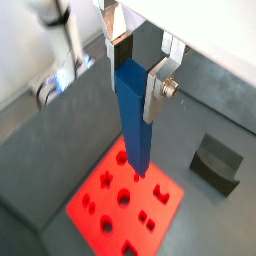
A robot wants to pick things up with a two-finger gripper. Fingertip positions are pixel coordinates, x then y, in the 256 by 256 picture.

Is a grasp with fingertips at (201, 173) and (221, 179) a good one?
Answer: No

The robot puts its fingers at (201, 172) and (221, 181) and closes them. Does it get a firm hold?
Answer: No

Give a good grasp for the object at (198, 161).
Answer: [[205, 183], [217, 170]]

